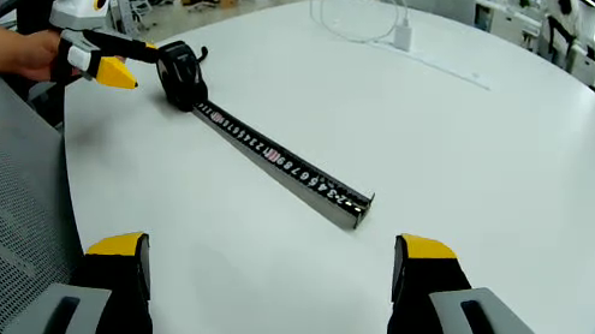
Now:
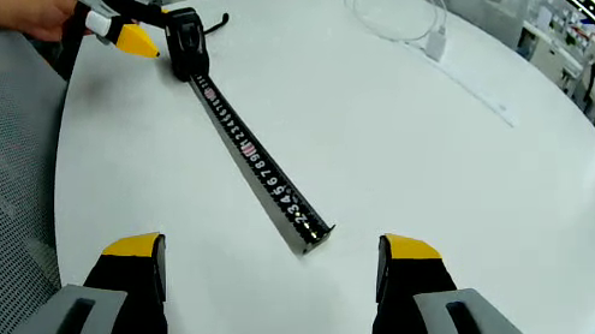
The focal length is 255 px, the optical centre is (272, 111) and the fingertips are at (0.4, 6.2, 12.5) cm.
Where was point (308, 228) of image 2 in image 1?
[350, 205]
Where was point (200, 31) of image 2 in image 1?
[195, 61]
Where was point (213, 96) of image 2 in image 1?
[221, 119]
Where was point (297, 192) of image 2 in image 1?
[331, 178]
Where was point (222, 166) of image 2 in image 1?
[249, 176]
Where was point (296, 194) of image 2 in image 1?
[330, 180]
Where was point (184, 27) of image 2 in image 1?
[179, 58]
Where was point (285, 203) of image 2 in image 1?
[323, 190]
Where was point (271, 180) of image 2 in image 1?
[303, 175]
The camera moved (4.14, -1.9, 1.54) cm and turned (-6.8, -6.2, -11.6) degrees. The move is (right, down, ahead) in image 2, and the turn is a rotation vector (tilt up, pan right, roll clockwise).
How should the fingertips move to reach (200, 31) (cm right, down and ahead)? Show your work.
In image 1: (195, 61)
Lens distortion: small
Corrected for the turn = (195, 61) rotated by (6.8, 6.2, 11.6) degrees = (237, 18)
Disparity in x = 237 - 200 = 37 px
Pixels from centre = 237 - 272 = -35 px
Depth = (focal length × move right - pixels from centre × move ahead) / disparity = (255 × 4.14 - (-35) × 1.54) / 37 = (1055.7 - (-53.9)) / 37 = 1109.6 / 37 = 30.0 cm
Right of the camera ≈ -9.1 cm
Down from the camera ≈ -10.0 cm
From the fingertips = (right, down, depth) - fingertips = (-9.1, -10.0, 30.0) - (0.4, 6.2, 12.5) = (-9.5, -16.2, 17.5) cm
Between the fingers? no
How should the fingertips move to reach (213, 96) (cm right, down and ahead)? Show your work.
In image 1: (221, 119)
Lens distortion: small
Corrected for the turn = (221, 119) rotated by (6.8, 6.2, 11.6) degrees = (251, 81)
Disparity in x = 251 - 213 = 38 px
Pixels from centre = 251 - 272 = -21 px
Depth = (focal length × move right - pixels from centre × move ahead) / disparity = (255 × 4.14 - (-21) × 1.54) / 38 = (1055.7 - (-32.34)) / 38 = 1088.04 / 38 = 28.6 cm
Right of the camera ≈ -6.8 cm
Down from the camera ≈ -1.7 cm
From the fingertips = (right, down, depth) - fingertips = (-6.8, -1.7, 28.6) - (0.4, 6.2, 12.5) = (-7.2, -7.9, 16.1) cm
Between the fingers? no
